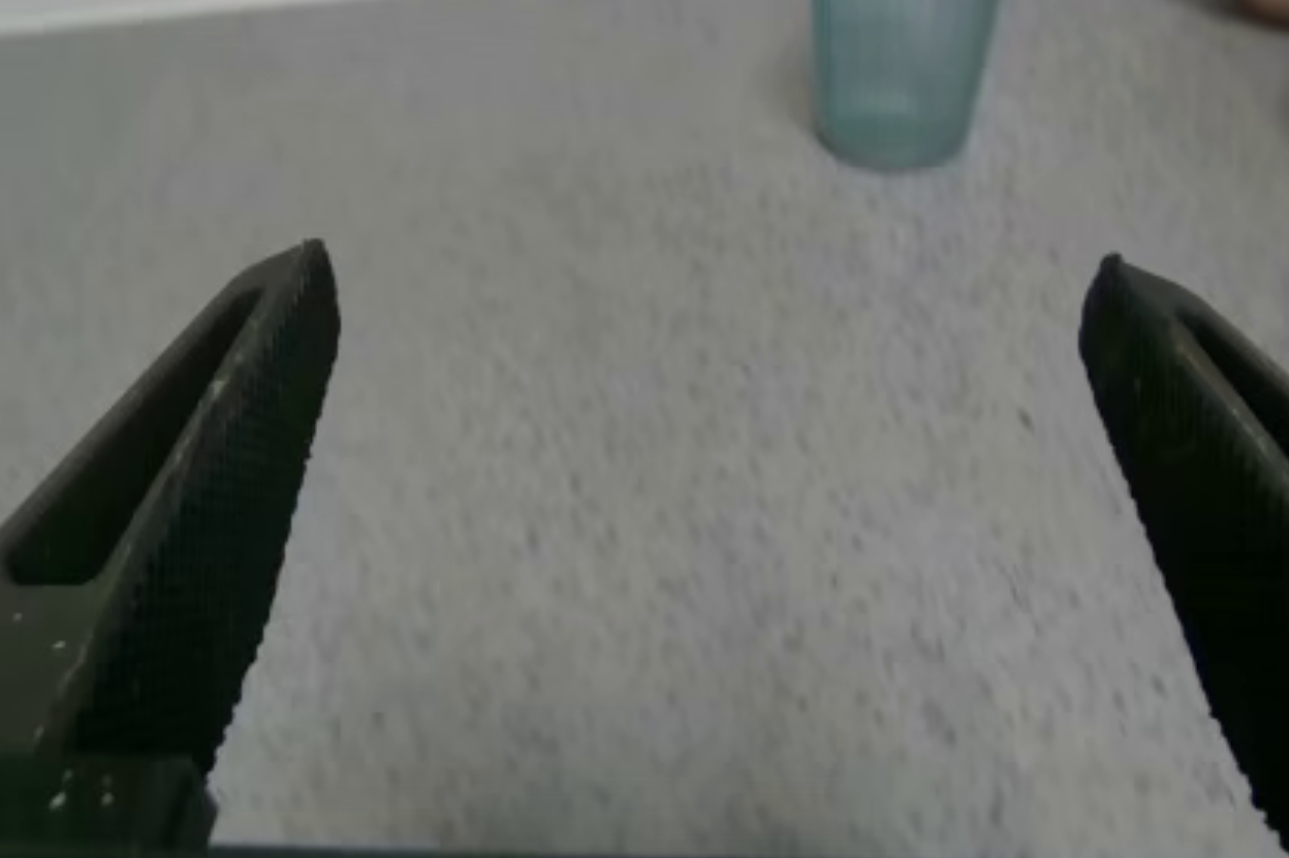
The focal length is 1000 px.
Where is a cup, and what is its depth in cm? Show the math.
Position in the image: (909, 10)
Edge pixels: (813, 20), (996, 20)
Size in the image = 996 − 813 = 183 px
Physical size ≈ 7.4 cm
Depth = focal length × physical size ÷ size in the image = 1000 × 7.4 ÷ 183 = 40.4 cm
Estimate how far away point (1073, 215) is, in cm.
42.2
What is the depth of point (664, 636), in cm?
30.0
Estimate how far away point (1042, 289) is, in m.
0.391
